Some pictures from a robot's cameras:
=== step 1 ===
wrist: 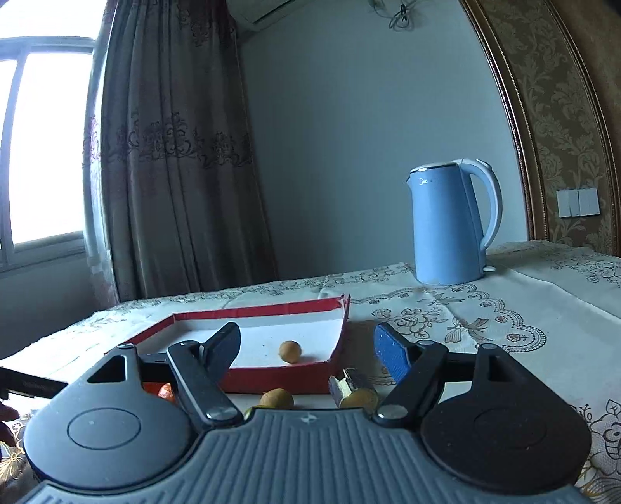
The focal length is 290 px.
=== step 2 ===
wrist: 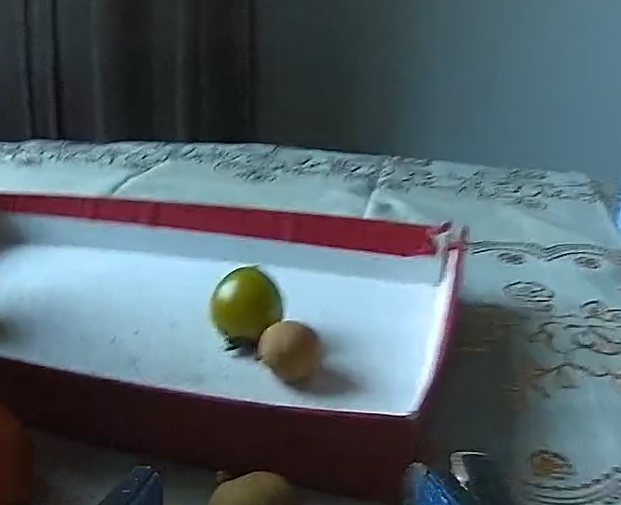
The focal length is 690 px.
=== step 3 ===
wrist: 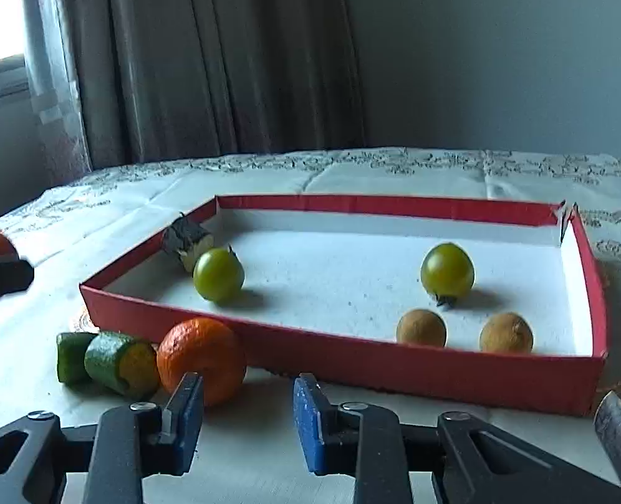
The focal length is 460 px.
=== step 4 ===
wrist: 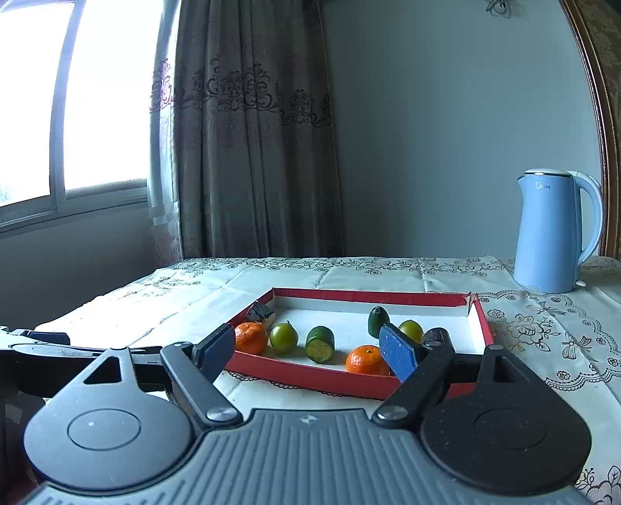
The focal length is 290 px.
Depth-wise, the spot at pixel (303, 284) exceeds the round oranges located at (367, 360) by 0.317 metres.
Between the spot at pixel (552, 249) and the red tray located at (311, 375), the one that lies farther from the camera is the spot at pixel (552, 249).
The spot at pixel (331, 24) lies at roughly 1.212 metres from the camera.
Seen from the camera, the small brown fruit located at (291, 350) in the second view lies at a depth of 0.283 metres.
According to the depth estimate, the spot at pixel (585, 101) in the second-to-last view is 0.963 metres from the camera.
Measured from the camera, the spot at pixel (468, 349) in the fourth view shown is 0.296 metres away.
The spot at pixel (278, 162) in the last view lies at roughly 1.117 metres from the camera.
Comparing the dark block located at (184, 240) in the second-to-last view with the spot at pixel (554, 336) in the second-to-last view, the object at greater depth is the dark block located at (184, 240) in the second-to-last view.
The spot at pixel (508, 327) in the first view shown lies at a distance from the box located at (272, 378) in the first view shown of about 0.276 metres.
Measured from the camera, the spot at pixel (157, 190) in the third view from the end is 0.563 metres away.
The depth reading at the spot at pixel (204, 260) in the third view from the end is 0.411 metres.
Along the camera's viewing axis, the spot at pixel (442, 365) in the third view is 0.196 metres out.
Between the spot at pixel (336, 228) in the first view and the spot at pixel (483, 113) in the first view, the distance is 0.821 metres.
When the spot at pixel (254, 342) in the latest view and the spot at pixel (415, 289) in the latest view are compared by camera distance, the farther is the spot at pixel (415, 289) in the latest view.
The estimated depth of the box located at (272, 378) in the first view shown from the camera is 0.252 metres.
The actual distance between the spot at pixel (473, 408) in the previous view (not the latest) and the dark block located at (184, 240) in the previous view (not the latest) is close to 0.240 metres.
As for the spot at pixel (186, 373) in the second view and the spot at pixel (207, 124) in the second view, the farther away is the spot at pixel (207, 124) in the second view.
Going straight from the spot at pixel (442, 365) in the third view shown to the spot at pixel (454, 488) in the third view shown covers 0.130 metres.
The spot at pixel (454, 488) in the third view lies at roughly 0.071 metres from the camera.
